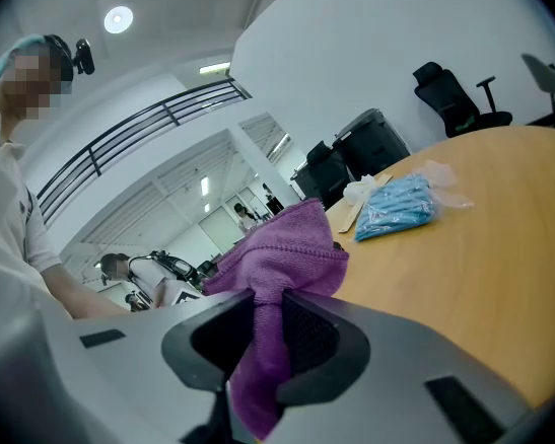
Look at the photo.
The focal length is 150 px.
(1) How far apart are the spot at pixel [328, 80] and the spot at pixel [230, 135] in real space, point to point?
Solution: ~1.69 meters.
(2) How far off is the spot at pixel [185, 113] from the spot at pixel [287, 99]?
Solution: ~1.82 meters.
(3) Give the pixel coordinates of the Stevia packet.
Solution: There isn't a Stevia packet in this view.
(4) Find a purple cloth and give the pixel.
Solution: [280, 251]
